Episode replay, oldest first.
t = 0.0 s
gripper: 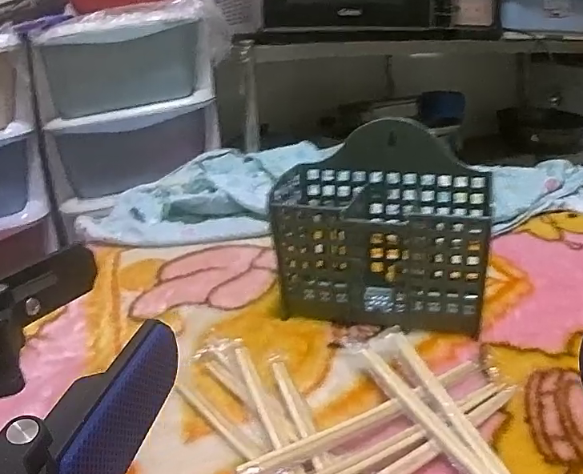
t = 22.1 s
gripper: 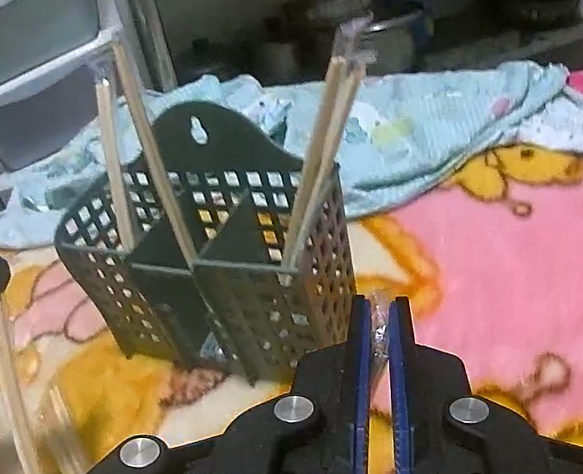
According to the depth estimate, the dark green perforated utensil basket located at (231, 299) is 26.2cm from the camera.
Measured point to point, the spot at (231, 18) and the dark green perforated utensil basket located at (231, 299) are 102.9cm apart.
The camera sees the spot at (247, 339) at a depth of 28.6cm.
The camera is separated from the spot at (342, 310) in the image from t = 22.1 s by 29.3cm.
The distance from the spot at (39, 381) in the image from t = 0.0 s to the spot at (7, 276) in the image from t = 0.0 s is 27.6cm.
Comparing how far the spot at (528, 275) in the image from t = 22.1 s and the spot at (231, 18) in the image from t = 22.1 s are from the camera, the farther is the spot at (231, 18) in the image from t = 22.1 s.
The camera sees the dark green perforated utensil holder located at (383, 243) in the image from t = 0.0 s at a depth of 39.6cm.
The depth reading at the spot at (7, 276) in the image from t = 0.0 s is 14.1cm.
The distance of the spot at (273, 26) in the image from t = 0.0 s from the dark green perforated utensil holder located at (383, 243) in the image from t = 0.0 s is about 63.9cm.
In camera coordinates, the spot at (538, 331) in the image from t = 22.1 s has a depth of 28.4cm.
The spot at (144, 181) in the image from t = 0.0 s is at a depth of 94.9cm.
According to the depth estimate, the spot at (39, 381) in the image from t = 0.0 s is 36.4cm from the camera.
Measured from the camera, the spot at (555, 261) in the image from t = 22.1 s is 32.5cm away.
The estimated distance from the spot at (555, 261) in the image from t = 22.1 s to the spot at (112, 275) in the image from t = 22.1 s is 30.7cm.
